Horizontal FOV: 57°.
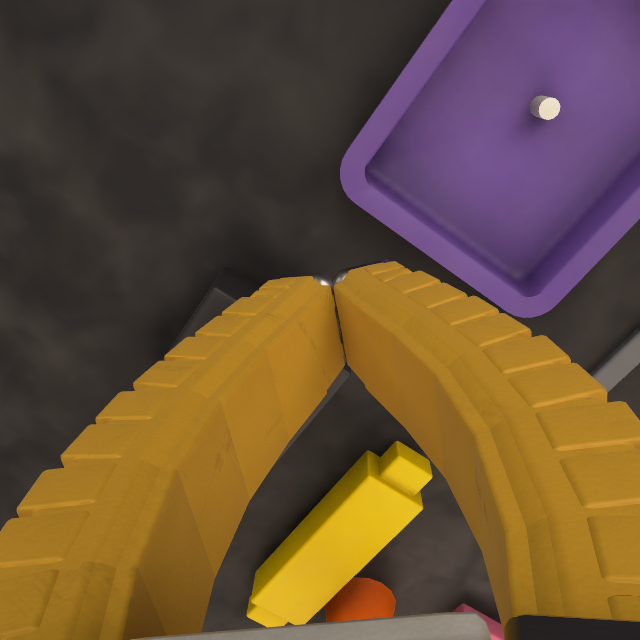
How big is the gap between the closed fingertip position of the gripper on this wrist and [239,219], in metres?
0.175

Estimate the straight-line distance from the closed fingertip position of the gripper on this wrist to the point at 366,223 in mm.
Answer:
166

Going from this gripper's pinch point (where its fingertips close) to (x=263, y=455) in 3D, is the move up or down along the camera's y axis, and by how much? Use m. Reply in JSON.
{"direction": "down", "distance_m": 0.031}

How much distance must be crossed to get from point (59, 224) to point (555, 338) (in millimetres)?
296

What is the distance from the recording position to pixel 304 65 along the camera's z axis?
293 millimetres

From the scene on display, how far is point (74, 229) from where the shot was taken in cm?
33.3

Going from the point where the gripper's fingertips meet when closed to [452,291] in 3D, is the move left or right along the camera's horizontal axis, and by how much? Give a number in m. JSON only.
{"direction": "right", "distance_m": 0.024}

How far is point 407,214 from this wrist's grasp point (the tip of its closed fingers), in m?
0.139

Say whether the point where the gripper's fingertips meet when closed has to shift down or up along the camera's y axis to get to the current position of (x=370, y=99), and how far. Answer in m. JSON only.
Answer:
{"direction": "up", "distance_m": 0.111}

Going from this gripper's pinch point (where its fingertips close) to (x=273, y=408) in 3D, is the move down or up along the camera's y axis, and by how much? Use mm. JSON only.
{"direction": "down", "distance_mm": 21}

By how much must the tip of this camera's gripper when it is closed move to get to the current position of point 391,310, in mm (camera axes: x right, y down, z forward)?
(10, -1, -36)

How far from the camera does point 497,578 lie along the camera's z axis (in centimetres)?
8.5

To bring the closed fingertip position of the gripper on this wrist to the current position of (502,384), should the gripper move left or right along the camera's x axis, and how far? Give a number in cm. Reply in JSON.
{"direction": "right", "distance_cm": 2.4}

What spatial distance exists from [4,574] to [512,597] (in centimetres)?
6.4

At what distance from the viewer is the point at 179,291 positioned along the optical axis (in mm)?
346

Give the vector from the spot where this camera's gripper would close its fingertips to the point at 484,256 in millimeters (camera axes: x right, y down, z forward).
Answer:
(85, -34, 155)

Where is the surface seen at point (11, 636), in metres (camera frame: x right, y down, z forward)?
(-0.036, 0.037, 0.068)

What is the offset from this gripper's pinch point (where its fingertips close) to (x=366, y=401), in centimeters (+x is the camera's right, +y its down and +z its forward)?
(2.4, 5.3, 20.4)

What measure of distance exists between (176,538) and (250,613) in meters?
0.379

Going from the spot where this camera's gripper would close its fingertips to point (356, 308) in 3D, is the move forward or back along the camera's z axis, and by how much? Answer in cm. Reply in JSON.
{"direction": "back", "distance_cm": 2.7}
